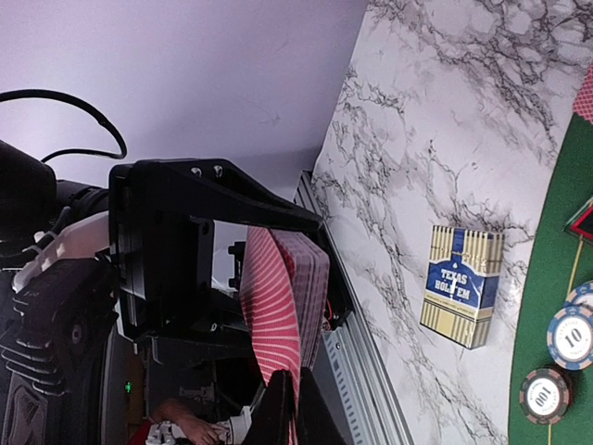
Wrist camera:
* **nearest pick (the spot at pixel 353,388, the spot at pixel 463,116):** The spot at pixel 463,116
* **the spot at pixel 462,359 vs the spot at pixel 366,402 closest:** The spot at pixel 462,359
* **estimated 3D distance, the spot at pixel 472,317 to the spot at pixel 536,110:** 6.3 in
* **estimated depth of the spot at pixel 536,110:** 6.8 in
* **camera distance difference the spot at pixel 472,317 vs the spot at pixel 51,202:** 1.9 in
